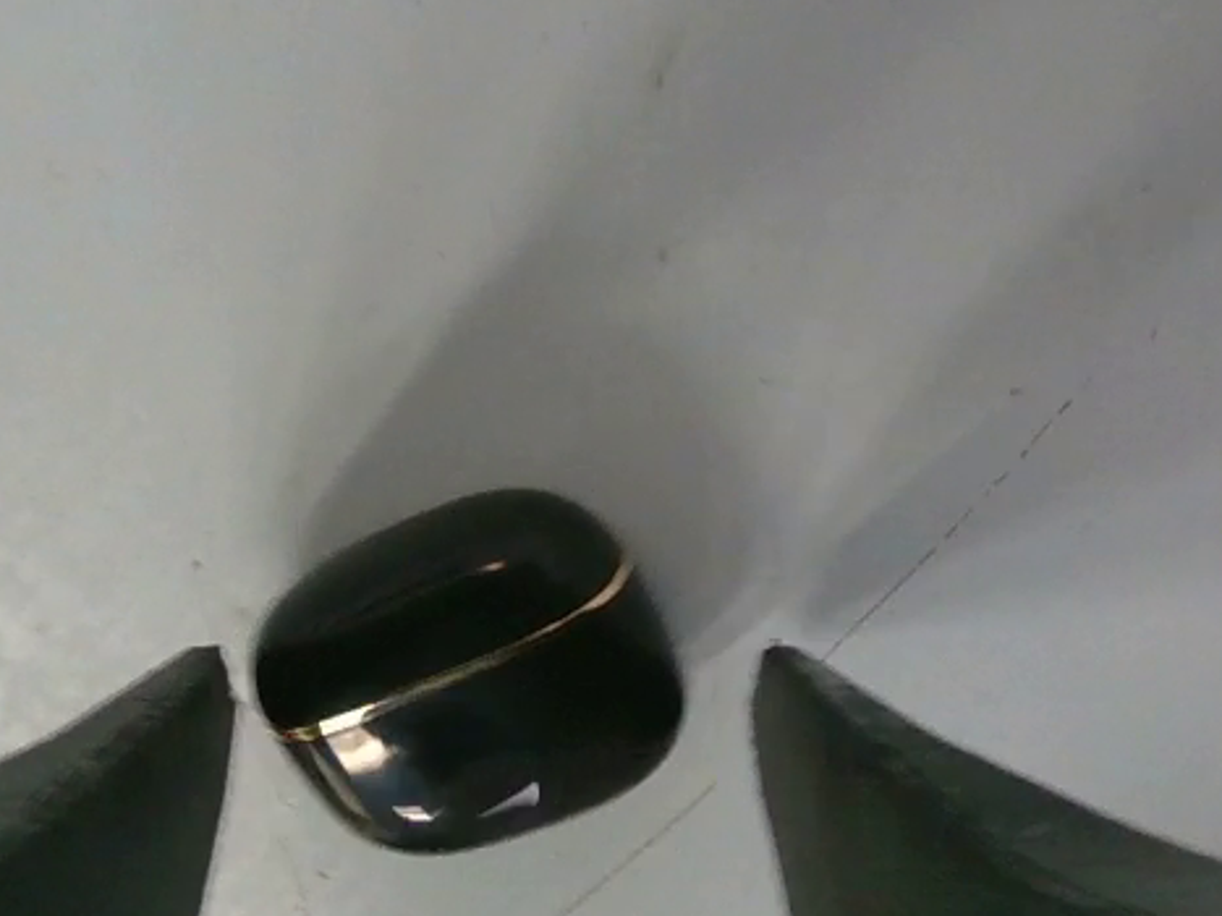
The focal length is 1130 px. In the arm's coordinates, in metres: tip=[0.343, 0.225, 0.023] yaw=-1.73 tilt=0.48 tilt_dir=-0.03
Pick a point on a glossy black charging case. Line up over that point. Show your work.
Glossy black charging case: pixel (467, 666)
Spot straight below the gripper: (492, 667)
Offset right in the picture ≈ -0.002 m
Offset up in the picture ≈ 0.010 m
Picture right, in the arm's axes = (cos(yaw), sin(yaw)) = (cos(-1.73), sin(-1.73)) = (-0.159, -0.987)
Picture up, in the arm's axes = (-sin(yaw), cos(yaw)) = (0.987, -0.159)
Move = offset right * picture right + offset up * picture up = -0.002 * (-0.159, -0.987) + 0.010 * (0.987, -0.159) = (0.010, 0.000) m
Goal = tip + move = (0.343, 0.225) + (0.010, 0.000) = (0.353, 0.225) m
Length of the move = sqrt(0.010^2 + 0.000^2) = 0.010 m
Already lined up (within 0.02 m)? 0.010 < 0.02, so yes
